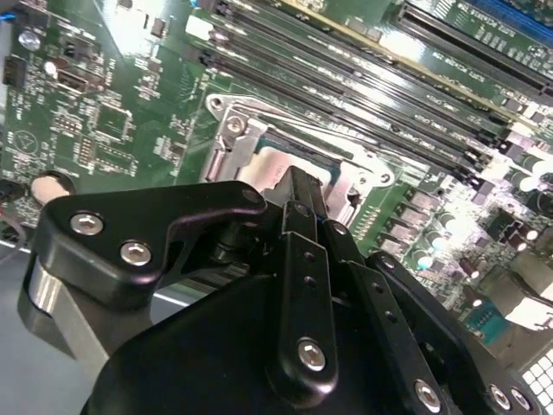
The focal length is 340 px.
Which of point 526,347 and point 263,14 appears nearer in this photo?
point 263,14

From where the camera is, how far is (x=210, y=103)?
166 mm

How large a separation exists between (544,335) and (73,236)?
234mm

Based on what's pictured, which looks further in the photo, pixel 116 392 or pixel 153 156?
pixel 153 156

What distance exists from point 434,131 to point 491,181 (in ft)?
0.119

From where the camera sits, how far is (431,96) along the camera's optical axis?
0.162 m

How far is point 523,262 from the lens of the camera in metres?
0.195

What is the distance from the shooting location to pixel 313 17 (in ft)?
0.487

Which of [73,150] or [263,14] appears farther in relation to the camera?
[73,150]

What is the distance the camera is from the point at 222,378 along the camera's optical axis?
0.192ft

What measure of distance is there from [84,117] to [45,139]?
0.086 ft

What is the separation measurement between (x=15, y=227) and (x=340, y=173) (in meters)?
0.179

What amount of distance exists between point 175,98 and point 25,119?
0.260 feet

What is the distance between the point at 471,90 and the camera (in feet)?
0.528

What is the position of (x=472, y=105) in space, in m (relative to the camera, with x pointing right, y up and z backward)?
(0.094, 0.048, -0.162)

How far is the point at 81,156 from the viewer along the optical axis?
180 millimetres

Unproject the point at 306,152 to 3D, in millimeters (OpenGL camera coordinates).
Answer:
(16, 27, -172)

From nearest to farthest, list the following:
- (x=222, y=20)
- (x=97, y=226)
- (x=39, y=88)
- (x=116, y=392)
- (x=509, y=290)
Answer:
(x=116, y=392) < (x=97, y=226) < (x=222, y=20) < (x=39, y=88) < (x=509, y=290)

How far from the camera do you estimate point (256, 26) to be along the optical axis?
0.149m

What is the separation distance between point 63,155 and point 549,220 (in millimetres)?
269

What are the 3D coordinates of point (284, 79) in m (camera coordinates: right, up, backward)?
(0.004, 0.059, -0.160)

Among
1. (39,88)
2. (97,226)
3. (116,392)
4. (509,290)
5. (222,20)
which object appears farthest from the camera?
(509,290)

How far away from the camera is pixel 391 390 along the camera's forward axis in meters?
0.067
